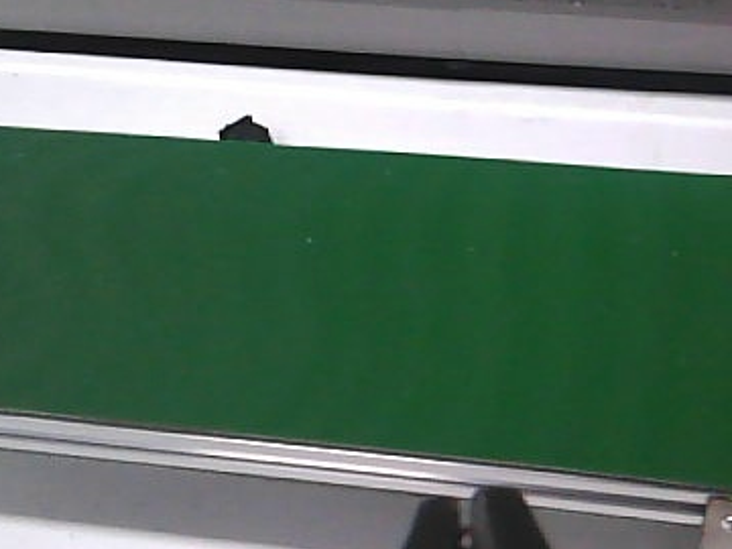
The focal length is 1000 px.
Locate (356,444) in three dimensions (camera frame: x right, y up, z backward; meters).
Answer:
(-0.003, -0.054, -0.321)

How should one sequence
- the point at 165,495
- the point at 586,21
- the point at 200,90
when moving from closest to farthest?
the point at 165,495, the point at 586,21, the point at 200,90

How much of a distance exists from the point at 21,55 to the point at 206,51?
11.6 cm

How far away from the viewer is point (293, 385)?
1.117ft

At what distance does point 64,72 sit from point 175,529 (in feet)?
1.092

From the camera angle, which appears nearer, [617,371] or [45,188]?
[617,371]

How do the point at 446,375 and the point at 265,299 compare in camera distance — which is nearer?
the point at 446,375

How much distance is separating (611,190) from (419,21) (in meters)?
0.205

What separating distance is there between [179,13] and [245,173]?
0.685 ft

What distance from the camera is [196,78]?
0.600m

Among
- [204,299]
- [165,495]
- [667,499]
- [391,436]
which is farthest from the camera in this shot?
[165,495]

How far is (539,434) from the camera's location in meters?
0.315

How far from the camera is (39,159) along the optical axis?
1.455ft

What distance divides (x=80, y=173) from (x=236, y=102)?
16.1 cm

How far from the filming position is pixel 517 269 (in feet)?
1.199

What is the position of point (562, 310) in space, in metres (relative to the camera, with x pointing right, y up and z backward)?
(0.069, -0.013, -0.349)

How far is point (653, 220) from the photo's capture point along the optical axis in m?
0.374

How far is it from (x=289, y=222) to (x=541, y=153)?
0.177 meters

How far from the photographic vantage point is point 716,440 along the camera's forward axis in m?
0.304

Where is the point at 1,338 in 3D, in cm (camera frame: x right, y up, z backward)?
(-12.8, -2.3, -37.2)

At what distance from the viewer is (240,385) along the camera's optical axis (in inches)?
13.52

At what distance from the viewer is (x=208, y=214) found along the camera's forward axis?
1.329 ft
